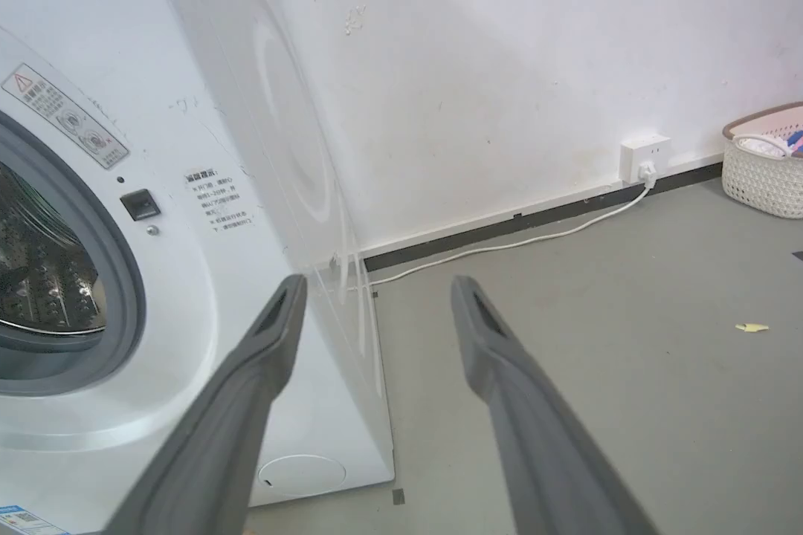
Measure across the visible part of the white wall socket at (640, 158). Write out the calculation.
True size ~ 11.0 cm
Endpoints: (619, 164), (670, 152)
Size in the image = sqrt((670 - 619)**2 + (164 - 152)**2) = 52 px
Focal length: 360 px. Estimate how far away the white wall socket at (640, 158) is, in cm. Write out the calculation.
Distance = focal length * true size / size in the image = 360 * 11.0 / 52 = 76.2 cm
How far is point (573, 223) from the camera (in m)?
0.864
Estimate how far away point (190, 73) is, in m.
0.215
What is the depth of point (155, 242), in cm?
29.6
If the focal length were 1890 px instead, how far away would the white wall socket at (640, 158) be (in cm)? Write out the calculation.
Distance = focal length * true size / size in the image = 1890 * 11.0 / 52 = 399.8 cm
